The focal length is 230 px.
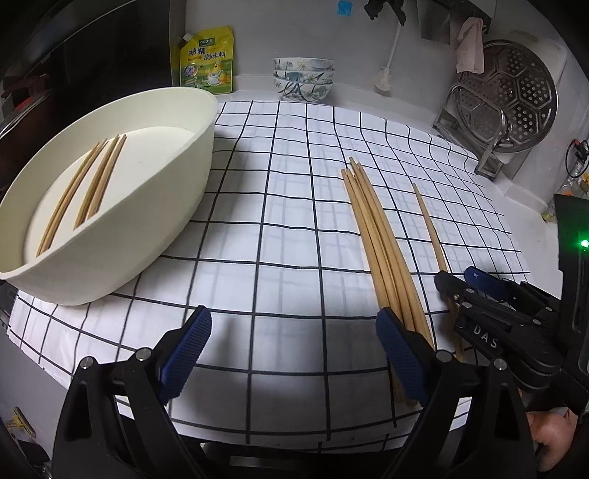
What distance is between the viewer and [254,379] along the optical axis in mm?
118

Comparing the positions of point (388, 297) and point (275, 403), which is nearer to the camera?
point (275, 403)

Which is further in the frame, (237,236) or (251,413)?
(237,236)

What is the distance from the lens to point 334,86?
0.43m

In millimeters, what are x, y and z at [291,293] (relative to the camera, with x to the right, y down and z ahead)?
(-2, 33, 157)

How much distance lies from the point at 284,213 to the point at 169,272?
111 mm

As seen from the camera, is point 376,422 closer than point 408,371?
No

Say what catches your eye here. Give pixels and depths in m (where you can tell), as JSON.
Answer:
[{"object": "yellow seasoning pouch", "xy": [208, 61], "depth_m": 0.349}, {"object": "brush", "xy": [385, 79], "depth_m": 0.396}, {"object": "cream bowl", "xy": [177, 192], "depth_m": 0.130}, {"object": "metal steamer rack", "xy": [512, 96]}]

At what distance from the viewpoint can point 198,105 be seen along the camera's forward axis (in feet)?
0.66

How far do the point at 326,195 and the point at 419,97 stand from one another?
0.50 meters

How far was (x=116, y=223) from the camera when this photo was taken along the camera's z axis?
0.299 feet

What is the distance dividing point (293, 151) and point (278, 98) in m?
0.24

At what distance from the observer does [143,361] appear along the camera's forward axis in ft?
0.20

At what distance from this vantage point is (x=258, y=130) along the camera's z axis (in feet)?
0.96

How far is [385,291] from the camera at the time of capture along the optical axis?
0.16m

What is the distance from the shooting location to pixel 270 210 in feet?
0.66

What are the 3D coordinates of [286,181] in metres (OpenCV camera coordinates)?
(-0.009, -0.069, 0.231)

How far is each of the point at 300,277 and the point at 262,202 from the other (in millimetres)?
84
